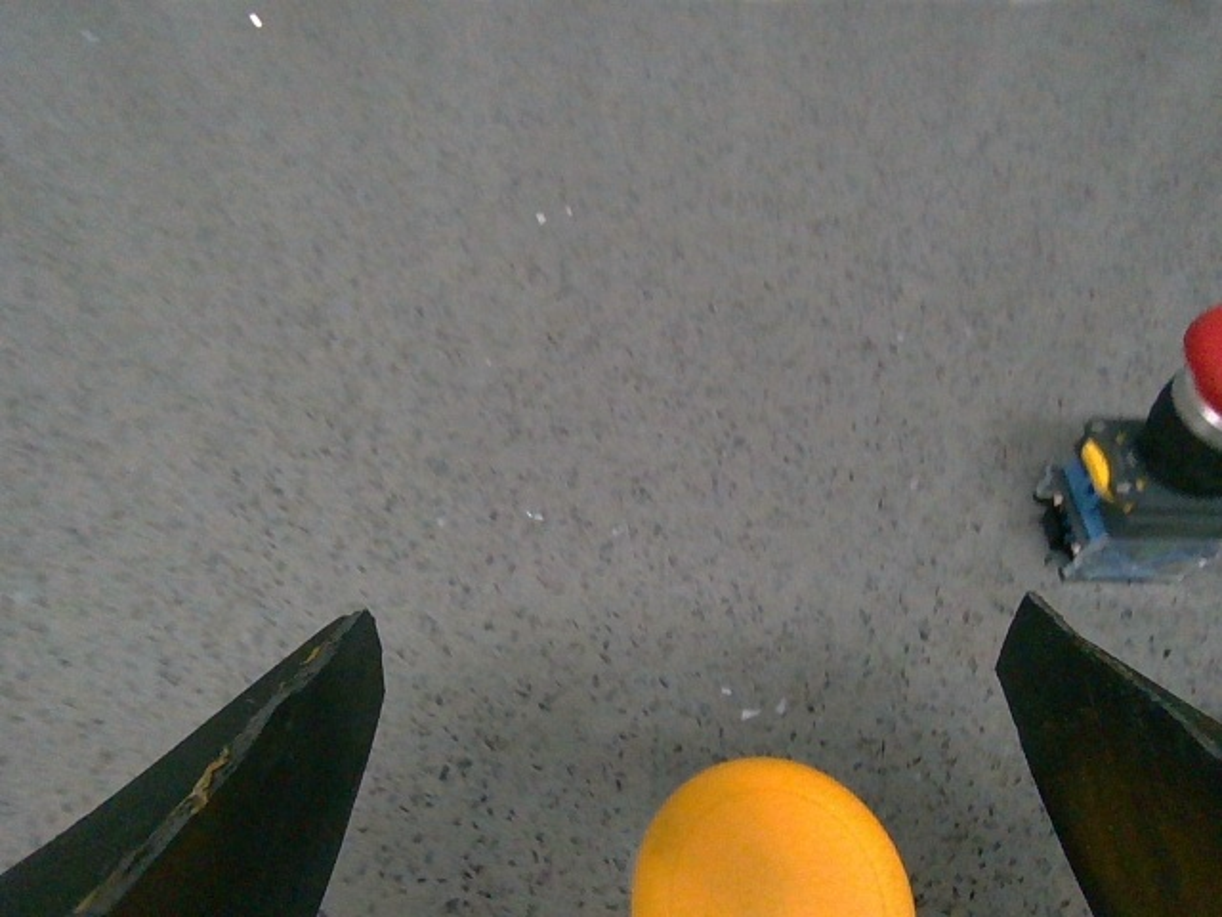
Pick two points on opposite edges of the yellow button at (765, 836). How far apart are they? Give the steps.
Real span ≈ 3.4 cm
Opposite edges: (644, 836), (890, 836)
Span in the image = 890 − 644 = 246 px
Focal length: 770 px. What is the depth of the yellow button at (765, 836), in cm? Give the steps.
Distance = focal length × real span ÷ span in the image = 770 × 3.4 ÷ 246 = 10.6 cm
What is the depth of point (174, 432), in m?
0.239
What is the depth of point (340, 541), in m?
0.216
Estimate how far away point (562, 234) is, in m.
0.292
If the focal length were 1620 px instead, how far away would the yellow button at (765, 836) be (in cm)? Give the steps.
Distance = focal length × real span ÷ span in the image = 1620 × 3.4 ÷ 246 = 22.4 cm
